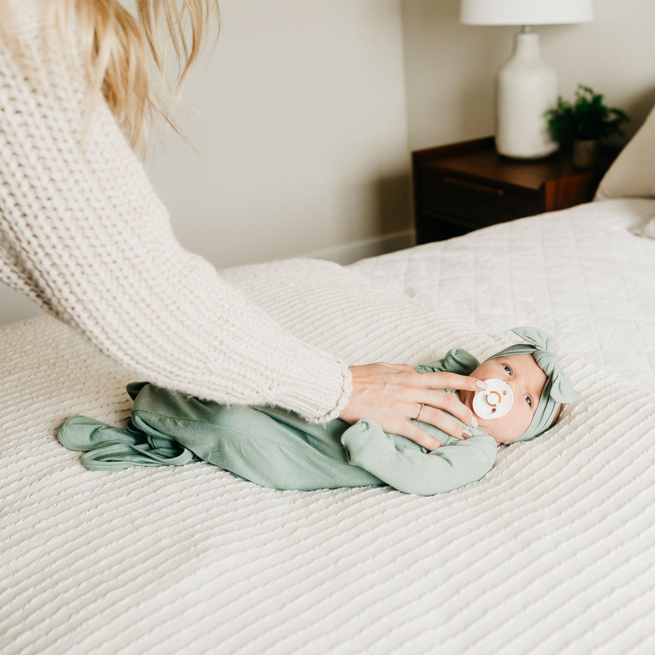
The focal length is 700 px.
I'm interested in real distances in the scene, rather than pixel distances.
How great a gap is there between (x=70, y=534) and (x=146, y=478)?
0.13m

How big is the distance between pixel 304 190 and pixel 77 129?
261 centimetres

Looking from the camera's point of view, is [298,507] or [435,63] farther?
[435,63]

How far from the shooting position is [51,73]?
0.67 m

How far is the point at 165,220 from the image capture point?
2.60 ft

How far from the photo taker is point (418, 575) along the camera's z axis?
2.56ft

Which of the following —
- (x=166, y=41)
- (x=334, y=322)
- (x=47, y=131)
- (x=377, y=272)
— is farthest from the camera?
(x=377, y=272)

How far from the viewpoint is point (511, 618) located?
2.36 ft

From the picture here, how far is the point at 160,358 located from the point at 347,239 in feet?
8.87

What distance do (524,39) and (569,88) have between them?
321 millimetres

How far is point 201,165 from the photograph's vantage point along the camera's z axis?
9.76ft

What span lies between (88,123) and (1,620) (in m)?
0.55

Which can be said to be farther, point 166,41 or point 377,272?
point 377,272

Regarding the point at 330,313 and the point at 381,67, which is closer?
the point at 330,313

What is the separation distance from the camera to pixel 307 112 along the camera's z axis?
3.13 metres

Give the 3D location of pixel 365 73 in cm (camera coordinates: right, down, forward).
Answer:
(18, -118, 323)

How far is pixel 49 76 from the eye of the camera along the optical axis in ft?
2.18

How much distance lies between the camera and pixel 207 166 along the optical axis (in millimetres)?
2986

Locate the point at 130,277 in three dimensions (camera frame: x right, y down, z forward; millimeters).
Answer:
(-215, -54, 759)

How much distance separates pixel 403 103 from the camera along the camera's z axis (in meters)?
3.41

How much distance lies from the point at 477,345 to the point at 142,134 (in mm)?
712

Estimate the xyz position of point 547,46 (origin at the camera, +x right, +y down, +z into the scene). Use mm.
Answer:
(836, -1066, 2643)

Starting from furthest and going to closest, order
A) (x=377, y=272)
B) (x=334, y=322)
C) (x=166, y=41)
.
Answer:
(x=377, y=272) > (x=334, y=322) > (x=166, y=41)
